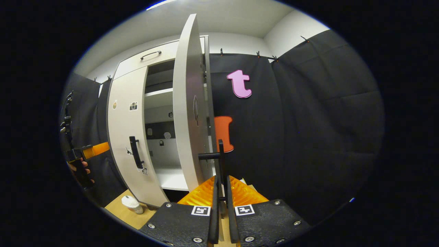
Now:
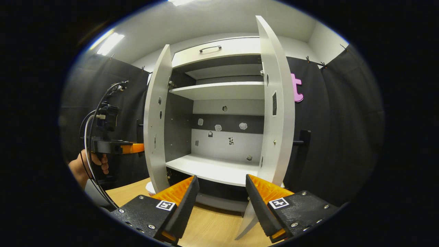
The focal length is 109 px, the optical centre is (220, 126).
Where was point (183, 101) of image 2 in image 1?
hidden
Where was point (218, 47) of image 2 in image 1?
[158, 52]
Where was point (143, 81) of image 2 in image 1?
[95, 93]
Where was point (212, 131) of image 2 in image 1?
[162, 140]
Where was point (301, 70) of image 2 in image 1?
[250, 66]
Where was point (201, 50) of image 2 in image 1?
[142, 57]
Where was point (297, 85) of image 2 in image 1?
[245, 81]
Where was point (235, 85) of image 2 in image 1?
[169, 91]
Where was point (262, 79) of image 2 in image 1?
[204, 80]
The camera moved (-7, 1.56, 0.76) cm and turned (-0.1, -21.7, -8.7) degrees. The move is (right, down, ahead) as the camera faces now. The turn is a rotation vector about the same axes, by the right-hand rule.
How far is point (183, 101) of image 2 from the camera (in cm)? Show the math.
Match in image 1: hidden, so can't triangulate
Depth by eye ≈ 63.6 cm
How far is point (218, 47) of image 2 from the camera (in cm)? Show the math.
Match in image 1: (158, 52)
Lens distortion: too large to triangulate
Depth by eye ≈ 38.3 cm
